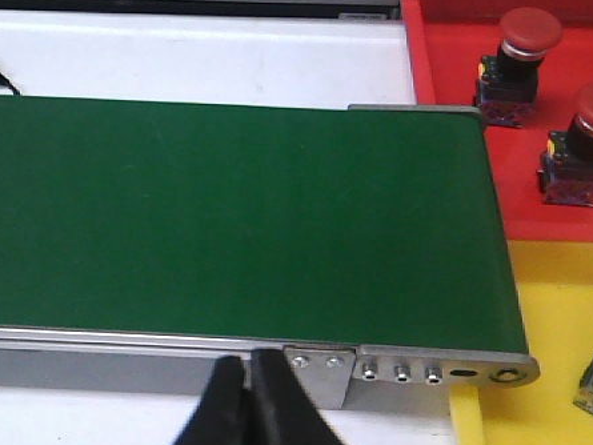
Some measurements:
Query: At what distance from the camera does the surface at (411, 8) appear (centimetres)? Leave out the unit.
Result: 51.1
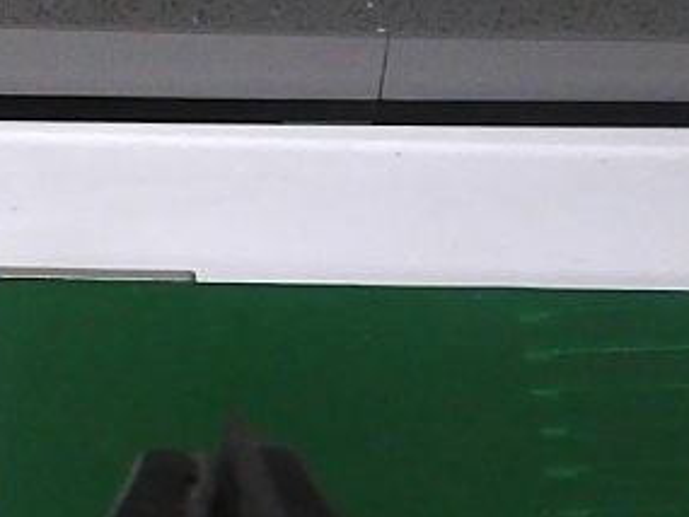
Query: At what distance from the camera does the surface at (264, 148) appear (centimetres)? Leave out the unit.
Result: 56.3
